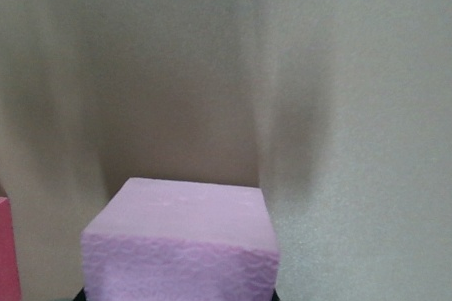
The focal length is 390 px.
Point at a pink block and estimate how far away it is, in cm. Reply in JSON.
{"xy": [181, 255], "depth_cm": 11.4}
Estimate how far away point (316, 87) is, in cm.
16.3
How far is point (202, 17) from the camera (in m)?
0.160
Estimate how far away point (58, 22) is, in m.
0.166
